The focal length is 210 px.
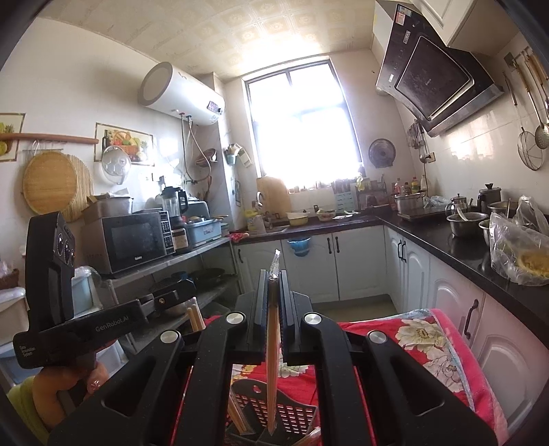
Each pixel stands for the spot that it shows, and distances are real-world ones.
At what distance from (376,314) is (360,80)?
2.359 m

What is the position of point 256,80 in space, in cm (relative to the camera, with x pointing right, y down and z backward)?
(-21.1, -187.3, -224.9)

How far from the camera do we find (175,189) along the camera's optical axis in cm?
127.6

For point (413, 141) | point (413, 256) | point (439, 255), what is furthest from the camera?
point (413, 141)

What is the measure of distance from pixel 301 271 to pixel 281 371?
1278 millimetres

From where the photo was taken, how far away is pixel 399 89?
3.367ft

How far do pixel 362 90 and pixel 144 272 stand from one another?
100.10 inches

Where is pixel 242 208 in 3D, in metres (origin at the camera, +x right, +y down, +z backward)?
(-0.331, -0.195, -2.306)

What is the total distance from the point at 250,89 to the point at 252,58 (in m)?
0.466

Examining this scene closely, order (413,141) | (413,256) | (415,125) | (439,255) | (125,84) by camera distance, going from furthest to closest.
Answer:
1. (413,141)
2. (415,125)
3. (125,84)
4. (413,256)
5. (439,255)

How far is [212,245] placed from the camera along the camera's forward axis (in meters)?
1.491

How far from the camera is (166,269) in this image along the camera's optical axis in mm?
1483

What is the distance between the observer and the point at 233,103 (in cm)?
225.0

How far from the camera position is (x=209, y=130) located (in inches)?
79.43

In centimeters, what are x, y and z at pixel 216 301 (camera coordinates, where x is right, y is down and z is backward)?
(-46.3, 62.3, -160.6)

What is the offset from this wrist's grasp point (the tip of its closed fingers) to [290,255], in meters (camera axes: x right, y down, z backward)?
(0.137, 0.198, -1.545)

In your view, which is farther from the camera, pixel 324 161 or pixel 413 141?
pixel 324 161

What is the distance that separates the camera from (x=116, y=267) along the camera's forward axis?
0.759 m

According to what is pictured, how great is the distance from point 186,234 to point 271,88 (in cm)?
206.0

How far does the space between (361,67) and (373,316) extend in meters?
2.572

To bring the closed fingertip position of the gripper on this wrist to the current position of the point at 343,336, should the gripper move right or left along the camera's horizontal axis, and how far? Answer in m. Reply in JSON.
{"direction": "right", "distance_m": 0.026}

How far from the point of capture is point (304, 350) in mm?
66

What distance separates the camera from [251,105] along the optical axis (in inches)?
90.88

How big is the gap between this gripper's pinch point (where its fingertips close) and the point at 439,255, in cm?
70.2

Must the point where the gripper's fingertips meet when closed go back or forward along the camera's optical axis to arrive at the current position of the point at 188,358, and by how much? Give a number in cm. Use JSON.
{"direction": "back", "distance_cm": 6.7}

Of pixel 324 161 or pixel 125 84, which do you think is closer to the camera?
pixel 125 84

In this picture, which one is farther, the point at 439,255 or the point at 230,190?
the point at 230,190
